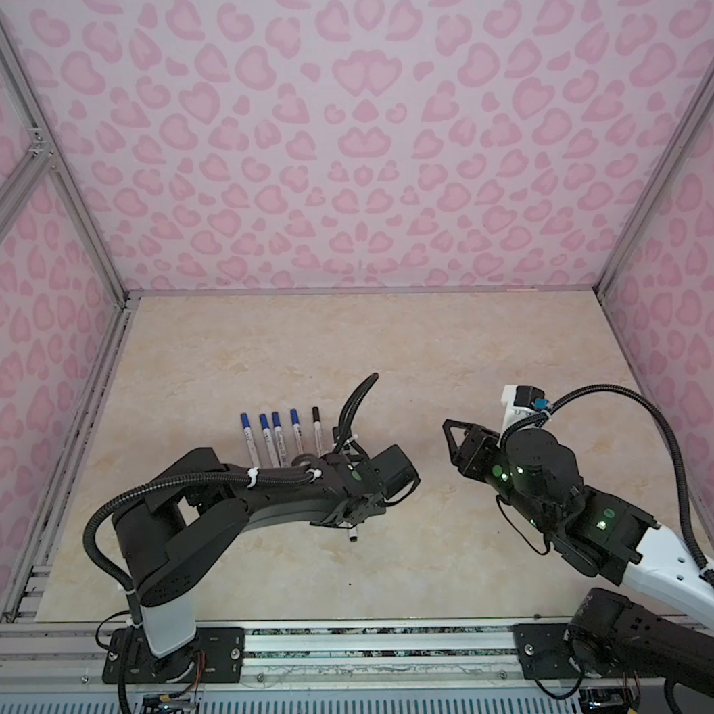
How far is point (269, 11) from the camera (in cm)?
81.7
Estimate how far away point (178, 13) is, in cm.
81.6
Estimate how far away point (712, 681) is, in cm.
53.5
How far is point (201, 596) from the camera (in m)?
0.808
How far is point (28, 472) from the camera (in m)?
0.929
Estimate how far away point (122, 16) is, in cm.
81.2
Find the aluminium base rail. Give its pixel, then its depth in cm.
(387, 651), 76.3 cm
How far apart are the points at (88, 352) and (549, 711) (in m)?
1.070
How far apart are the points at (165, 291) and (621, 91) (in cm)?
105.4
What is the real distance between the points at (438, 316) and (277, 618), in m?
0.717
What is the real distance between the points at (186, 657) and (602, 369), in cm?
94.5
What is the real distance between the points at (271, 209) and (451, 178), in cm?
38.6
